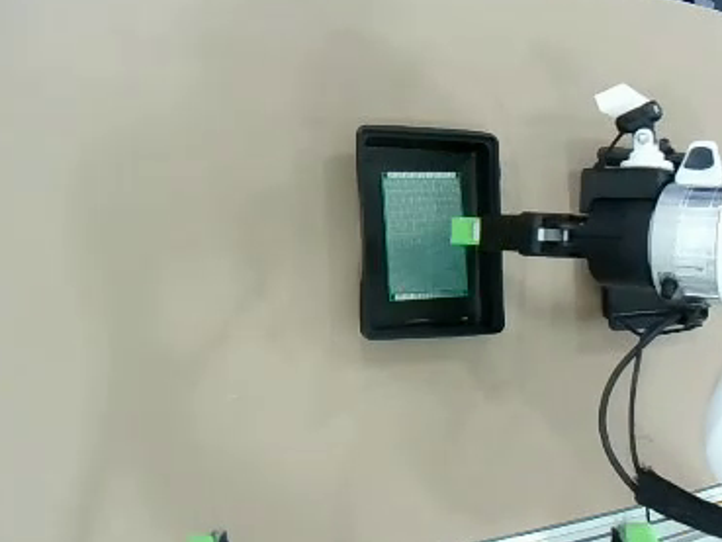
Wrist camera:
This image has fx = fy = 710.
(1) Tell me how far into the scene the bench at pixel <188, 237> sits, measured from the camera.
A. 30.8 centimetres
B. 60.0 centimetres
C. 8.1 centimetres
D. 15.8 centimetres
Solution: B
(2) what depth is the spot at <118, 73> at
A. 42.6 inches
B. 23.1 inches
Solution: B
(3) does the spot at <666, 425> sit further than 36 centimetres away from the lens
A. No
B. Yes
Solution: B
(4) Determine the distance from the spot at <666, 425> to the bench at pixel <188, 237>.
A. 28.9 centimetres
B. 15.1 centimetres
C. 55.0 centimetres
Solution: C
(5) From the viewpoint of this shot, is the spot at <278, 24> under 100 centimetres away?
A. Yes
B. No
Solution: A
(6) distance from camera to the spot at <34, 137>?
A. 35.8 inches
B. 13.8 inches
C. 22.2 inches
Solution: C
